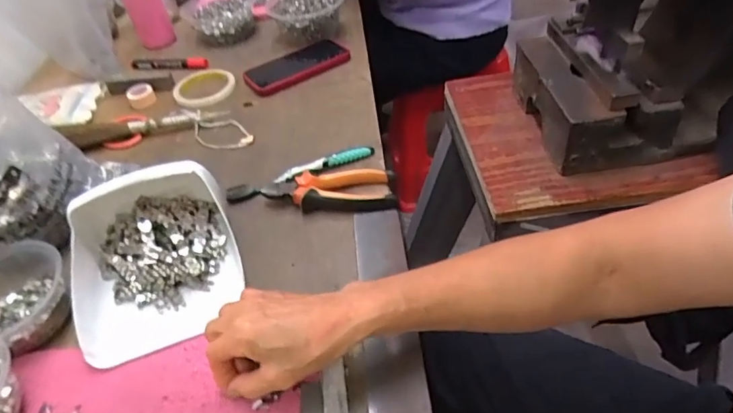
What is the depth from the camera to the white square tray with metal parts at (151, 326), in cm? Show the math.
Edge pixels: (125, 174), (172, 344)
True span across the line of sight ≈ 17.3 cm
Apparent span = √((172 − 125)² + (344 − 174)²) = 176 px
Focal length ≈ 490 px
Depth = focal length × true span ÷ apparent span = 490 × 17.3 ÷ 176 = 48.2 cm
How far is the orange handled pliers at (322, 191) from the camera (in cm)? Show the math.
Edge pixels: (226, 191), (393, 181)
True span across the line of sight ≈ 19.5 cm
Apparent span = √((393 − 226)² + (191 − 181)²) = 167 px
Depth = focal length × true span ÷ apparent span = 490 × 19.5 ÷ 167 = 57.2 cm
